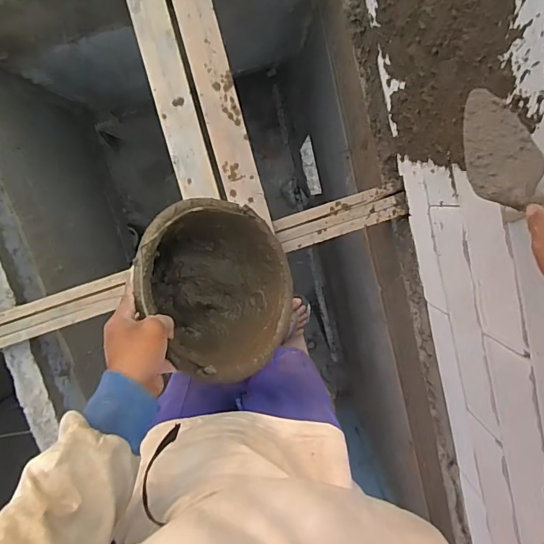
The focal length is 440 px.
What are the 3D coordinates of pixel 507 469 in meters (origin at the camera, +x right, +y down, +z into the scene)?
(0.579, 0.486, 1.092)

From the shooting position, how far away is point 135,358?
17.59 inches

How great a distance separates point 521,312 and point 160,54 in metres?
1.14

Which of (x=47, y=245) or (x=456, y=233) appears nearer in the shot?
(x=456, y=233)

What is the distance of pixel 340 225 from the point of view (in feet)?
4.52

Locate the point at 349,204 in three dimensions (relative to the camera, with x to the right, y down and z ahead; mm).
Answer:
(239, -208, 1363)

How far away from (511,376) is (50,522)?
90.9cm

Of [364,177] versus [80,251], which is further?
[80,251]

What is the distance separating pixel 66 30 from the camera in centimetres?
159.8

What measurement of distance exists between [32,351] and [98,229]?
2.594 ft

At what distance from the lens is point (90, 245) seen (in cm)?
201.6

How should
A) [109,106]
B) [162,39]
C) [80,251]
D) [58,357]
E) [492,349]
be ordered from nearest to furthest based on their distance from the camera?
[492,349], [162,39], [58,357], [80,251], [109,106]

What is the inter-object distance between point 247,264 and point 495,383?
0.70 meters

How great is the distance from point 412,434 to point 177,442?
1.57m

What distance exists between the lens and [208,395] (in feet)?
2.35

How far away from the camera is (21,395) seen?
4.777ft

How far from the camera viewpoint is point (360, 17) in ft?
4.38

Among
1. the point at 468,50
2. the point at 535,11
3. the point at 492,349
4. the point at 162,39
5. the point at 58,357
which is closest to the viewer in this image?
the point at 535,11

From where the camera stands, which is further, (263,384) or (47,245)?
(47,245)

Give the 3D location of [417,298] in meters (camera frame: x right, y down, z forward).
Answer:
(0.470, 0.085, 1.438)

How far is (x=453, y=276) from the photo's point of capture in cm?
113.6

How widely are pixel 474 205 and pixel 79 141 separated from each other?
194.9cm

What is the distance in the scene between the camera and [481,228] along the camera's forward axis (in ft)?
2.99
